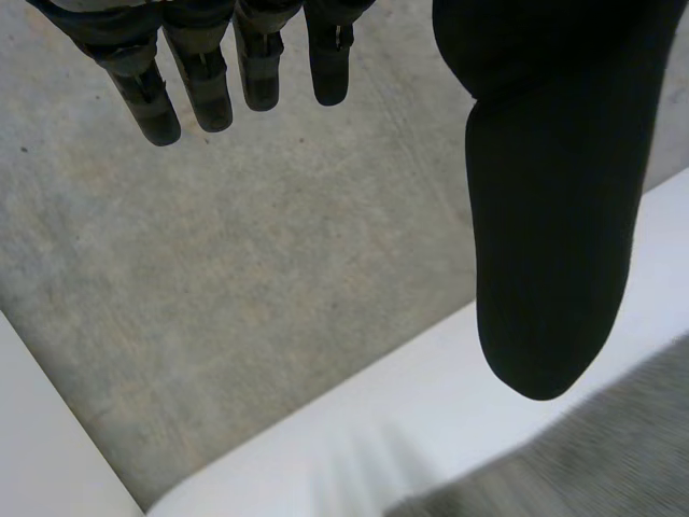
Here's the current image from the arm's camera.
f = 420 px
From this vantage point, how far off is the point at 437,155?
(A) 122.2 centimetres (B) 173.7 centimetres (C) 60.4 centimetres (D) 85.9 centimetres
(C)
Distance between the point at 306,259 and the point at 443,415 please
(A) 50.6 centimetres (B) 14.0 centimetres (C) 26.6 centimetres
(C)
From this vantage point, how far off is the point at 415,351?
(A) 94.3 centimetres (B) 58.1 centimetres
(B)
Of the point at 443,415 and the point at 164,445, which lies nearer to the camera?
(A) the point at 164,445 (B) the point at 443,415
(B)
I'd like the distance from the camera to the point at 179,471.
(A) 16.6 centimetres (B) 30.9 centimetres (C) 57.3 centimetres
(C)
